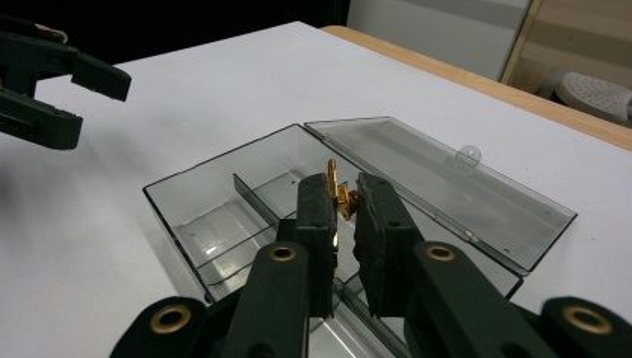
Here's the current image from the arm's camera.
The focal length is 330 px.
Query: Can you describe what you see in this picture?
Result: My black gripper is holding a small gold-coloured metal piece over an open, clear plastic container on a white table, with another dark gripper at the left.
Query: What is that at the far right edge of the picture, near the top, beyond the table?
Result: It looks like a pale shoe with small holes in it.
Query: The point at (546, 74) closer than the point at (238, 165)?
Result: no
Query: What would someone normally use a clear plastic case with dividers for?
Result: Sorting and storing small items.
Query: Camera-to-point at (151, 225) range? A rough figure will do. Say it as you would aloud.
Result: twenty-four centimetres
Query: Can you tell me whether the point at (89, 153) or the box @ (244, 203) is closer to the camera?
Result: the box @ (244, 203)
